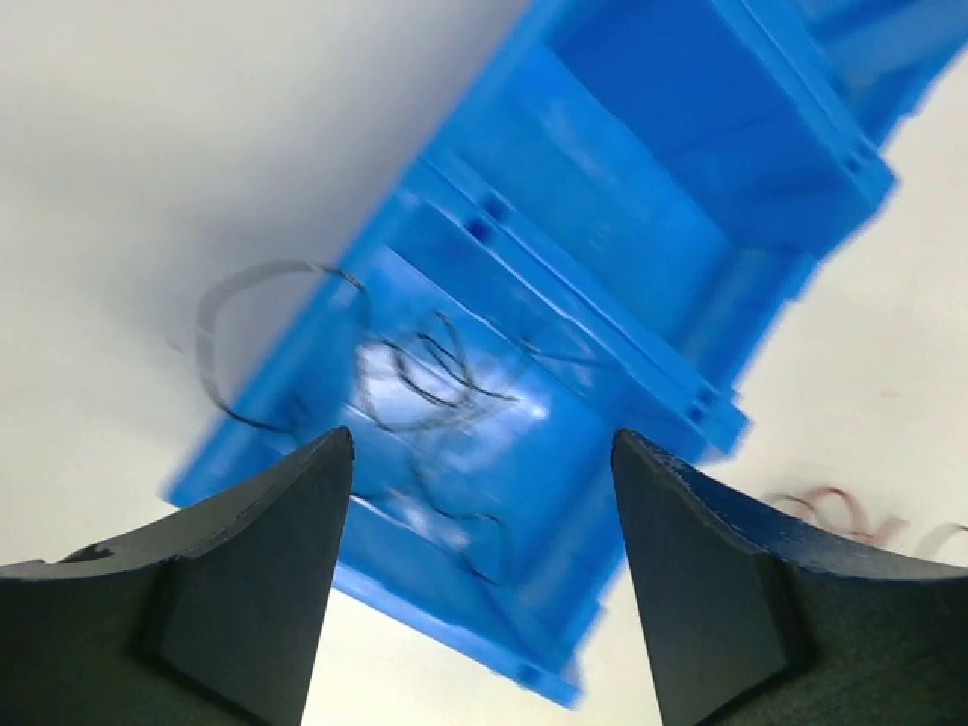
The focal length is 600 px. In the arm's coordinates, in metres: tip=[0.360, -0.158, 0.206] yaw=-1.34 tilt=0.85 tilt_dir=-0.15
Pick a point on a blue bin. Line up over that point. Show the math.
Blue bin: at (572, 276)
Going straight down, the gripper lands at: (352, 366)
Gap right in the picture ≈ 0.072 m
Gap up in the picture ≈ 0.046 m
Picture right, in the arm's axes = (cos(yaw), sin(yaw)) = (cos(-1.34), sin(-1.34)) = (0.229, -0.973)
Picture up, in the arm's axes = (-sin(yaw), cos(yaw)) = (0.973, 0.229)
Move = gap right × picture right + gap up × picture up = 0.072 × (0.229, -0.973) + 0.046 × (0.973, 0.229) = (0.061, -0.060) m
Goal = tip + move = (0.360, -0.158) + (0.061, -0.060) = (0.421, -0.218) m
Distance to move = √(0.061² + (-0.060)²) = 0.086 m
Already lined up (within 0.02 m)? 0.086 ≥ 0.02, so no
